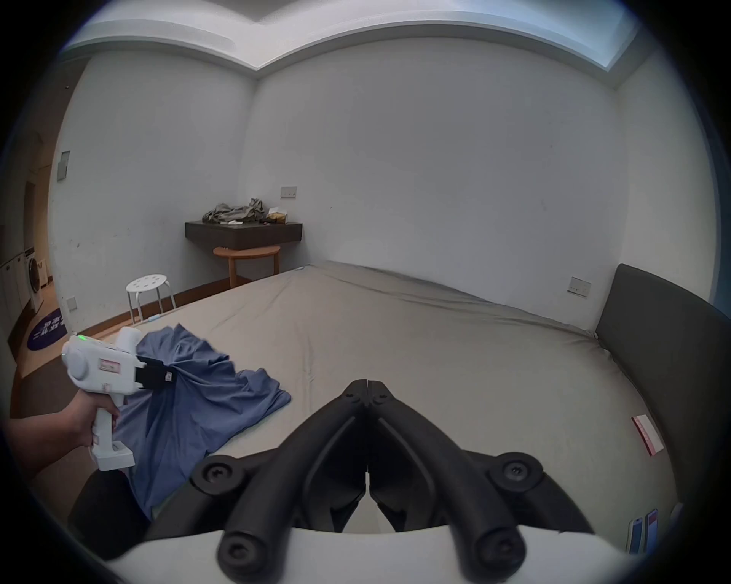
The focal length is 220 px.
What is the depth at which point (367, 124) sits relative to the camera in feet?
3.87

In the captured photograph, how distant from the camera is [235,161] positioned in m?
1.66

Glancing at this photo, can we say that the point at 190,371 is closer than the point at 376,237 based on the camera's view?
Yes

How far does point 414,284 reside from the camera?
1.25m

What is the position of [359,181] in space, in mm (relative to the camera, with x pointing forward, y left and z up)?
(1327, 34, 739)

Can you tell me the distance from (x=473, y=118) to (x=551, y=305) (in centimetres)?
122.7

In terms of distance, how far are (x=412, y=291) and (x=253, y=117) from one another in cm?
226.3

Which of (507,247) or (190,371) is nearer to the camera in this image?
(190,371)

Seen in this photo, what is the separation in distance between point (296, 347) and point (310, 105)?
71.48 inches

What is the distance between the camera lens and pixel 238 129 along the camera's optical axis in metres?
1.51

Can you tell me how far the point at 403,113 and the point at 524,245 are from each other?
3.614 feet

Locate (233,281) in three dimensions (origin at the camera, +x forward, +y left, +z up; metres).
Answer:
(1.117, 0.763, 0.062)

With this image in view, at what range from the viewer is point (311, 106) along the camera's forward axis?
1279 millimetres

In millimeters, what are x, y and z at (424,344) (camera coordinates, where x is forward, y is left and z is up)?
(693, -199, -172)

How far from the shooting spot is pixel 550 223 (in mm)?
903

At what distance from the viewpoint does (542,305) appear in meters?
1.04

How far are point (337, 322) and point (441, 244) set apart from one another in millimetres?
825

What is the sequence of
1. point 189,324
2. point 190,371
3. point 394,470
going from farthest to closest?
point 189,324 → point 190,371 → point 394,470

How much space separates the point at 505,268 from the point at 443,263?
0.38m

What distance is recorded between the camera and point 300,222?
1611 millimetres

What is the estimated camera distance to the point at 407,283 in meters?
1.27

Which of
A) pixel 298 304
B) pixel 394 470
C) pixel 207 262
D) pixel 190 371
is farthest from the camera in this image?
pixel 207 262

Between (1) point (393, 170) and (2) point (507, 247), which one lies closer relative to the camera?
(2) point (507, 247)
